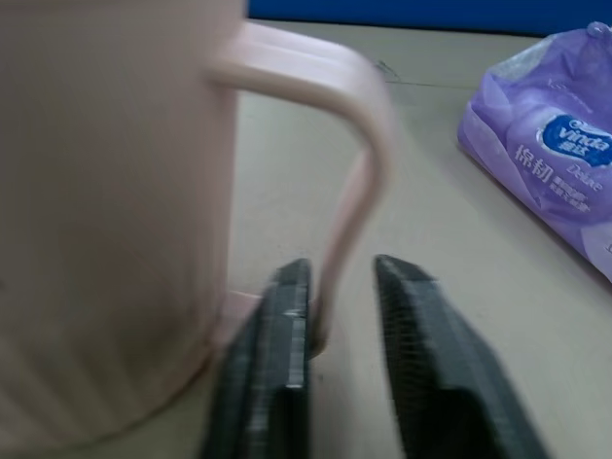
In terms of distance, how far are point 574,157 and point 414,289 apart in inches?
4.86

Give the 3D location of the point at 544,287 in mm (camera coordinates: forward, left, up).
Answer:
(145, -90, -22)

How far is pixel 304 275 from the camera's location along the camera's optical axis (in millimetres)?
82

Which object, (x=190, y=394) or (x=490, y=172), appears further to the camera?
(x=490, y=172)

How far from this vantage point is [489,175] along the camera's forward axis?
0.196 meters

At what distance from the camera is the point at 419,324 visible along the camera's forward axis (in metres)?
0.069

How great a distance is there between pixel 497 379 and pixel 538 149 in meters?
0.137

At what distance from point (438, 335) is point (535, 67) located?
0.605 feet

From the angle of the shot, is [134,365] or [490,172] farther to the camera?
[490,172]

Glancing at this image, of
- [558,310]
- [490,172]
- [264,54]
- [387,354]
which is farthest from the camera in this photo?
[490,172]

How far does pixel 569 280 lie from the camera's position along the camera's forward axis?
14.9 centimetres

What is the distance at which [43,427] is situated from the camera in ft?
0.259

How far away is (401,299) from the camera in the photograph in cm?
7.9

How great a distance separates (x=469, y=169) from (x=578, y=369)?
0.108 m

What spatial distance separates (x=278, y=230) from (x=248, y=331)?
0.071 meters

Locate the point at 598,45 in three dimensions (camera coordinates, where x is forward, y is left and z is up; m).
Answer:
(0.179, -0.137, 0.086)

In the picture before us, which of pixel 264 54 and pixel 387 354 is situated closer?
pixel 264 54

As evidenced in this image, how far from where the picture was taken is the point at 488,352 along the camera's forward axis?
66 mm

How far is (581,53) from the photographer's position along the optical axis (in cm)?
18.3

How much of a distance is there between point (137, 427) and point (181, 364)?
1.8cm

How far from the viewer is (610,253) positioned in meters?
0.143

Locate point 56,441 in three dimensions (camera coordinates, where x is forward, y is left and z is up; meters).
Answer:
(0.081, 0.053, -0.045)

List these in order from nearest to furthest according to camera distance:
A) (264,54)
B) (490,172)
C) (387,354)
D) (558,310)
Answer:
(264,54), (387,354), (558,310), (490,172)
